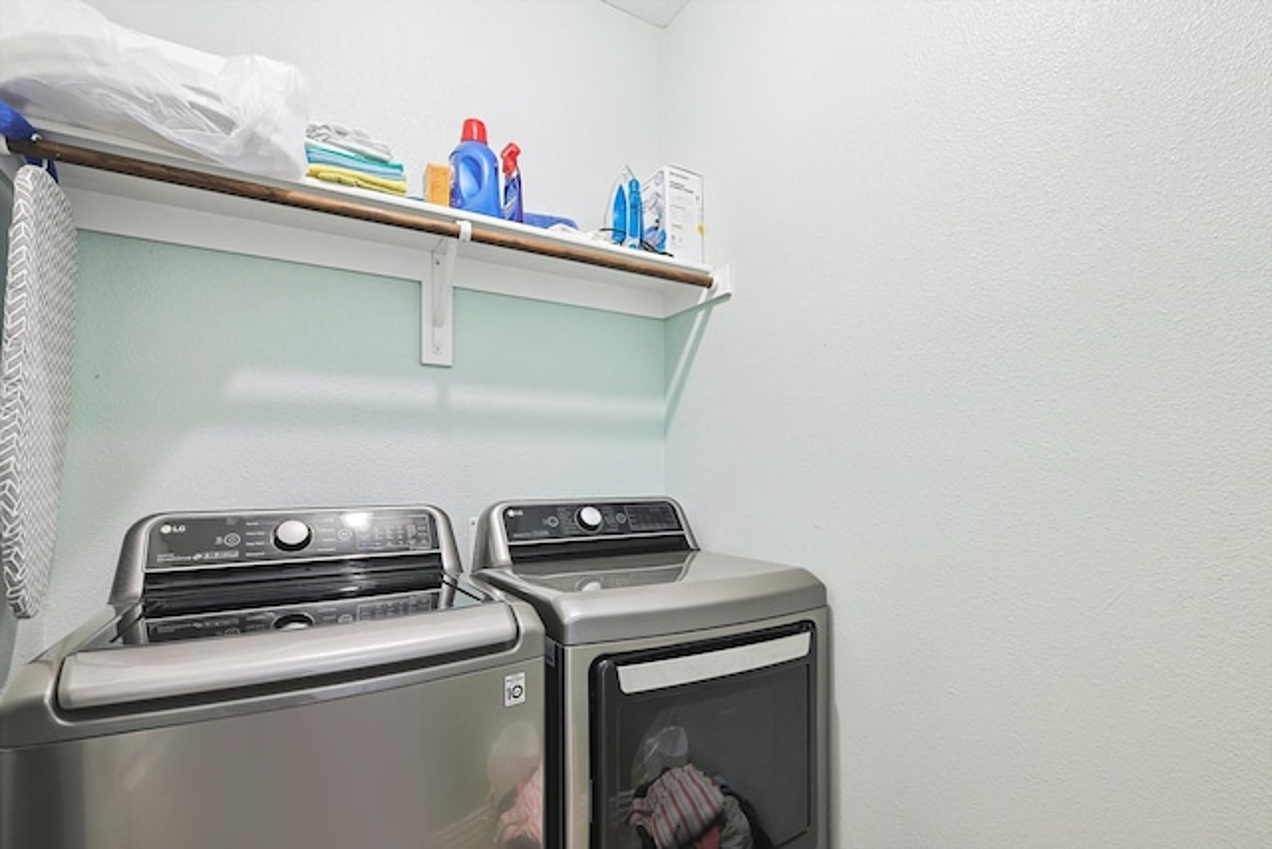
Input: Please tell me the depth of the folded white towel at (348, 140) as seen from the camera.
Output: Roughly 1695mm.
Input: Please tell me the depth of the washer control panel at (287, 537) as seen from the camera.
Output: Roughly 1579mm.
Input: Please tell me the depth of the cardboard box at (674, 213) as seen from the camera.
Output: Roughly 2096mm.
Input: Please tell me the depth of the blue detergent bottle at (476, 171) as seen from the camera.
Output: Roughly 1868mm.
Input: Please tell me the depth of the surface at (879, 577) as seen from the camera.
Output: Roughly 1567mm.
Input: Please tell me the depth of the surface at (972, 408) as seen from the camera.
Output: Roughly 1408mm.
